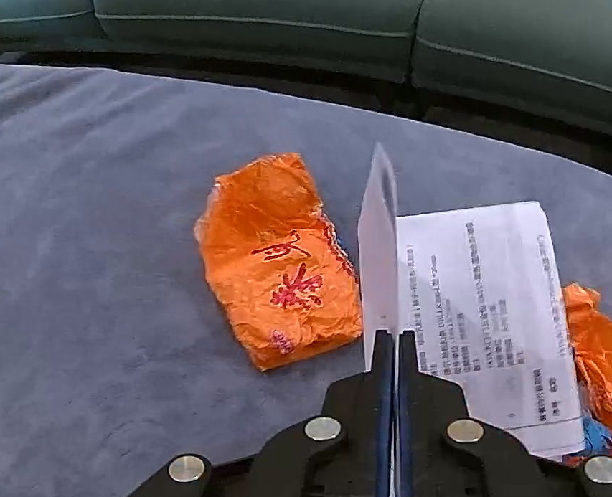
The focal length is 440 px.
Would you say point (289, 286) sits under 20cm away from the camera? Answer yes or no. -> no
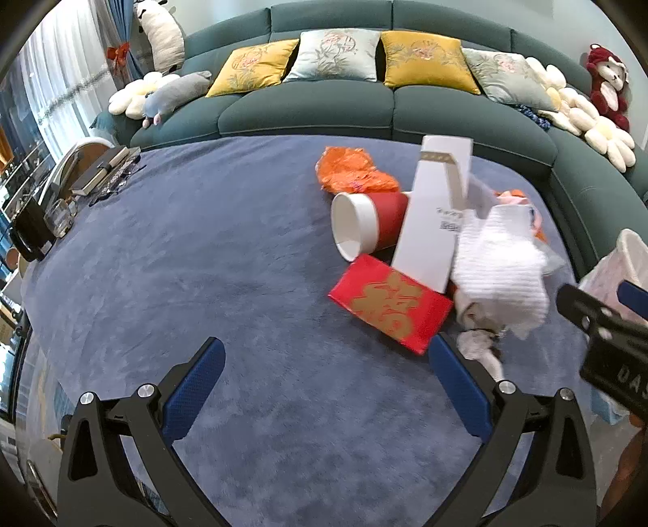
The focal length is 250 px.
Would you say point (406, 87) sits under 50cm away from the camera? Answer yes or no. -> no
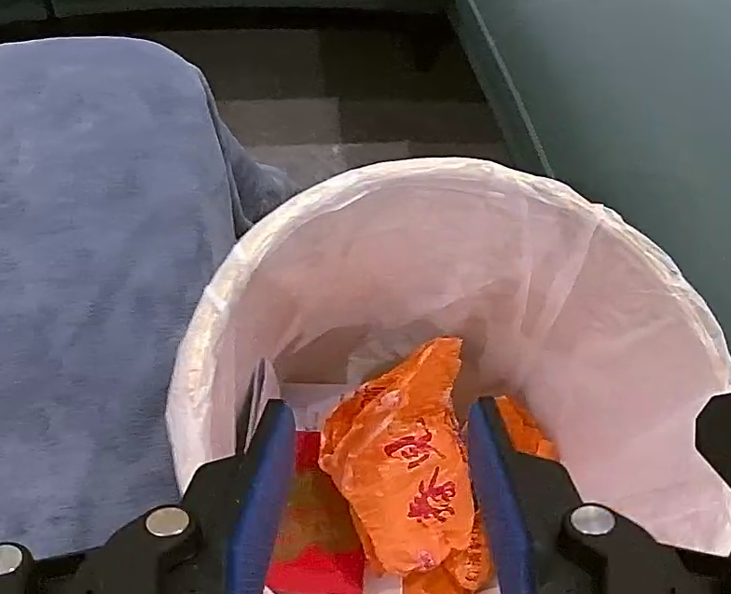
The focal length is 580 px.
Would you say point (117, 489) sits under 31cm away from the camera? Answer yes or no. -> yes
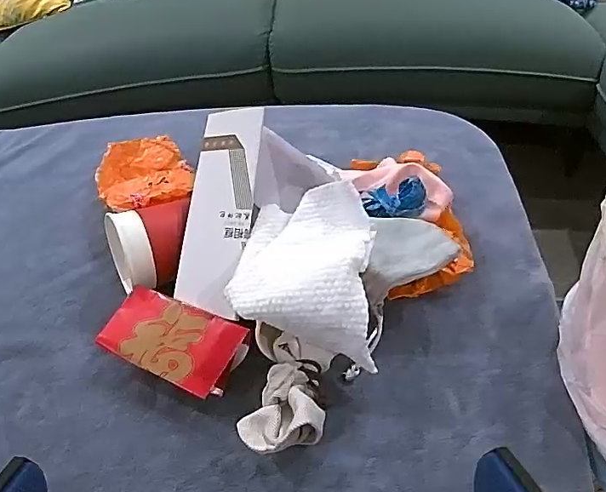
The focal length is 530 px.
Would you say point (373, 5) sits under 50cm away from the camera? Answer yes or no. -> no
